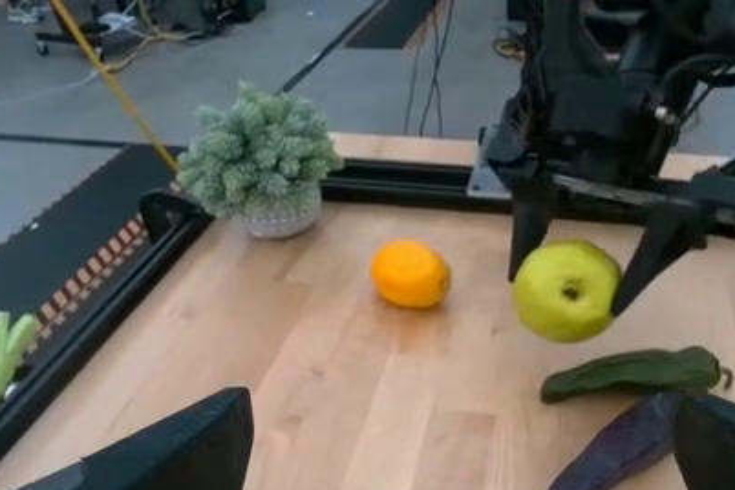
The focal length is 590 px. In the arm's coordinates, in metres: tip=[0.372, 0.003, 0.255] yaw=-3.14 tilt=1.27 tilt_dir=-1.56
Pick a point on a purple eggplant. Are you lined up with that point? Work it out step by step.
Purple eggplant: at (593, 468)
Spot straight below the gripper: below the picture
Offset right in the picture ≈ 0.102 m
Offset up in the picture ≈ 0.170 m
Picture right, in the arm's axes = (cos(yaw), sin(yaw)) = (cos(-3.14), sin(-3.14)) = (-1.000, -0.002)
Picture up, in the arm's axes = (-sin(yaw), cos(yaw)) = (0.002, -1.000)
Move = offset right · picture right + offset up · picture up = 0.102 · (-1.000, -0.002) + 0.170 · (0.002, -1.000) = (-0.102, -0.170) m
New position = tip + move = (0.372, 0.003) + (-0.102, -0.170) = (0.270, -0.167) m
Distance to move = √((-0.102)² + (-0.170)²) = 0.198 m
Lined up (within 0.02 m)? 0.198 ≥ 0.02, so no
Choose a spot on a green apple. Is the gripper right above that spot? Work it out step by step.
Green apple: at (565, 289)
Spot straight below the gripper: below the picture
Offset right in the picture ≈ 0.091 m
Offset up in the picture ≈ 0.255 m
Picture right, in the arm's axes = (cos(yaw), sin(yaw)) = (cos(-3.14), sin(-3.14)) = (-1.000, -0.002)
Picture up, in the arm's axes = (-sin(yaw), cos(yaw)) = (0.002, -1.000)
Move = offset right · picture right + offset up · picture up = 0.091 · (-1.000, -0.002) + 0.255 · (0.002, -1.000) = (-0.090, -0.255) m
New position = tip + move = (0.372, 0.003) + (-0.090, -0.255) = (0.282, -0.252) m
Distance to move = √((-0.090)² + (-0.255)²) = 0.270 m
Lined up (within 0.02 m)? 0.270 ≥ 0.02, so no
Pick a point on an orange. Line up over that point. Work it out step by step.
Orange: at (410, 275)
Spot straight below the gripper: below the picture
Offset right in the picture ≈ -0.014 m
Offset up in the picture ≈ 0.360 m
Picture right, in the arm's axes = (cos(yaw), sin(yaw)) = (cos(-3.14), sin(-3.14)) = (-1.000, -0.002)
Picture up, in the arm's axes = (-sin(yaw), cos(yaw)) = (0.002, -1.000)
Move = offset right · picture right + offset up · picture up = -0.014 · (-1.000, -0.002) + 0.360 · (0.002, -1.000) = (0.015, -0.360) m
New position = tip + move = (0.372, 0.003) + (0.015, -0.360) = (0.387, -0.357) m
Distance to move = √(0.015² + (-0.360)²) = 0.360 m
Lined up already (within 0.02 m)? 0.360 ≥ 0.02, so no
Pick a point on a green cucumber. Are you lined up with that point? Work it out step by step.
Green cucumber: at (633, 372)
Spot straight below the gripper: below the picture
Offset right in the picture ≈ 0.147 m
Offset up in the picture ≈ 0.246 m
Picture right, in the arm's axes = (cos(yaw), sin(yaw)) = (cos(-3.14), sin(-3.14)) = (-1.000, -0.002)
Picture up, in the arm's axes = (-sin(yaw), cos(yaw)) = (0.002, -1.000)
Move = offset right · picture right + offset up · picture up = 0.147 · (-1.000, -0.002) + 0.246 · (0.002, -1.000) = (-0.147, -0.246) m
New position = tip + move = (0.372, 0.003) + (-0.147, -0.246) = (0.225, -0.243) m
Distance to move = √((-0.147)² + (-0.246)²) = 0.287 m
Lined up (within 0.02 m)? 0.287 ≥ 0.02, so no
